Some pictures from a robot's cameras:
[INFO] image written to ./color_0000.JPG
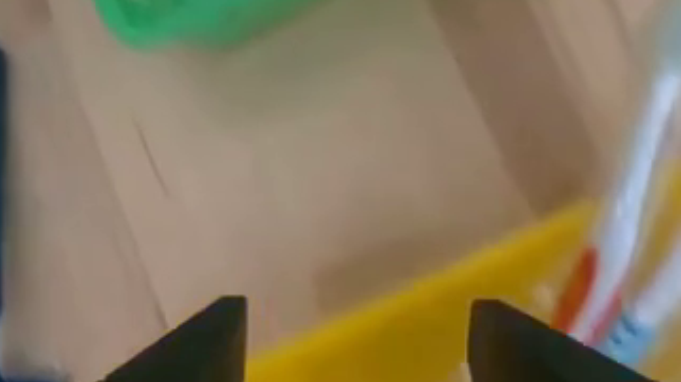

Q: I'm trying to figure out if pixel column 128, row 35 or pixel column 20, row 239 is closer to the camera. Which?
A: pixel column 128, row 35
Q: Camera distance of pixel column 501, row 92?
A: 21.0 cm
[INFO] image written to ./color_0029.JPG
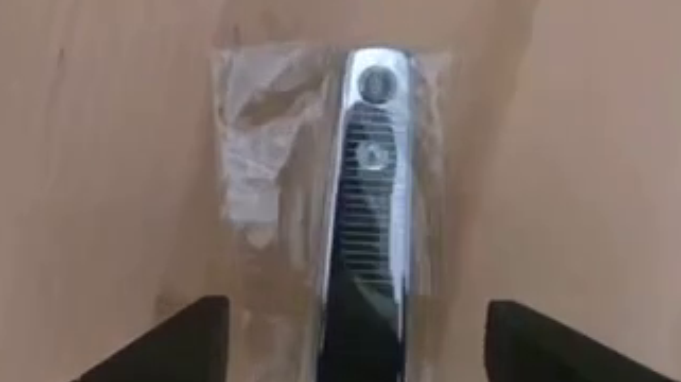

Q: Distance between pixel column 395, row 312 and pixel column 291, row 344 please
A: 2.0 cm
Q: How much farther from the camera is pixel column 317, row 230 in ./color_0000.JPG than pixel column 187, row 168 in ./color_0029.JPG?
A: 8.9 cm
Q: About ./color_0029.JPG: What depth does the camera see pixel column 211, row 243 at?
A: 11.9 cm
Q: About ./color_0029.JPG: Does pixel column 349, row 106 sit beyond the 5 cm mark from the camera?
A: yes
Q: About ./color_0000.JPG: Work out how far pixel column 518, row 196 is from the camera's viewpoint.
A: 20.7 cm
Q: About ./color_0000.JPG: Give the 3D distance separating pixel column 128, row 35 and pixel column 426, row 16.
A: 9.6 cm
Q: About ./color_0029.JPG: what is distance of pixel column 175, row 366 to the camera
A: 7.7 cm
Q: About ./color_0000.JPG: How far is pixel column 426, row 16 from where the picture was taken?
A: 21.2 cm
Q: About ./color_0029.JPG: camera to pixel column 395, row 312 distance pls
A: 11.5 cm
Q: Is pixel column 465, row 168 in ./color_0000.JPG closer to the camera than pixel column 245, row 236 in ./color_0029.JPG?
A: no
